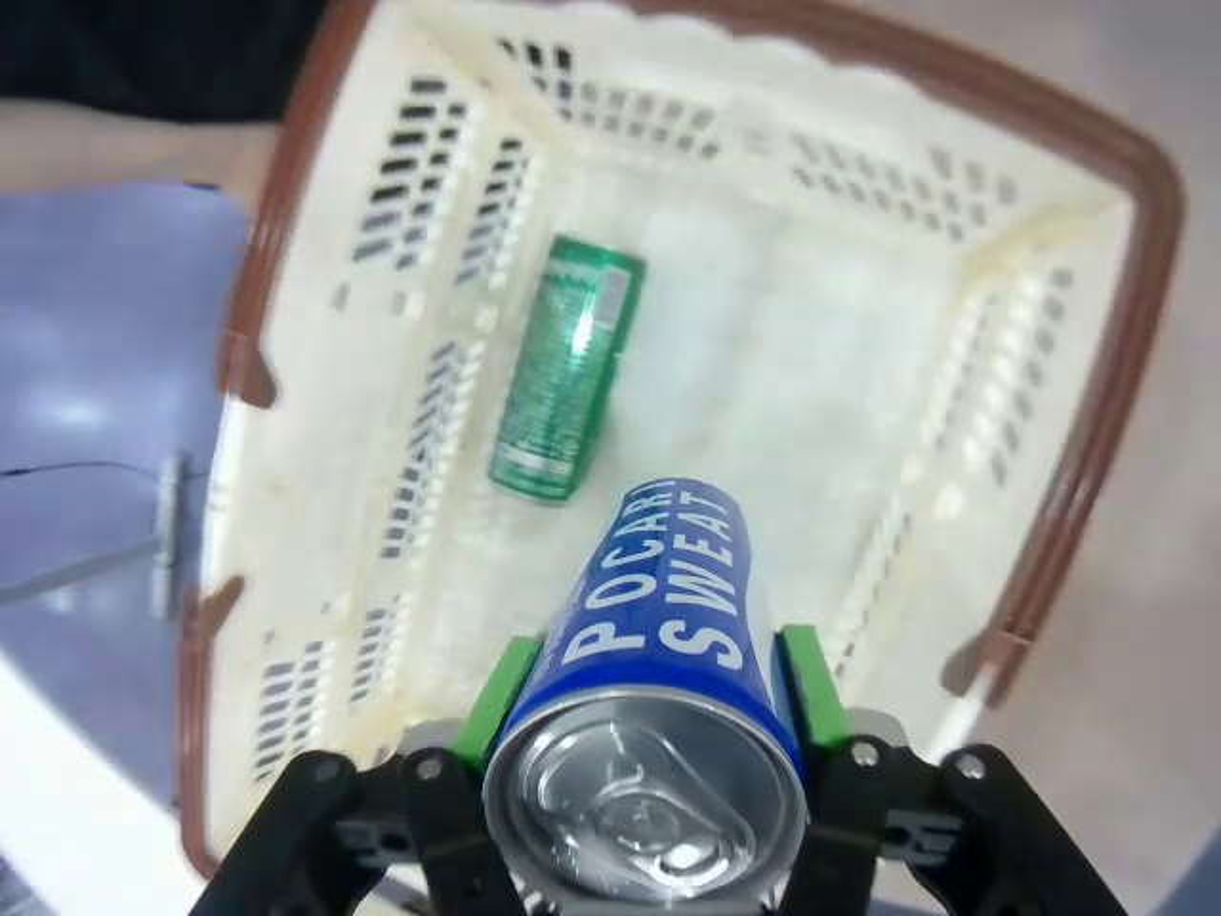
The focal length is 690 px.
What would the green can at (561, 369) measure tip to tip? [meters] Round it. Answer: 0.12 meters.
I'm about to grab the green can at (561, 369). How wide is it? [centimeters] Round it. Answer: 5 centimeters.
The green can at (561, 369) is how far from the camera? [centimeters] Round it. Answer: 32 centimeters.
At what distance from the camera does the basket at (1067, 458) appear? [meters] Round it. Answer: 0.14 meters.
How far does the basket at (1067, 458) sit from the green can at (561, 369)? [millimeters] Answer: 229 millimeters.
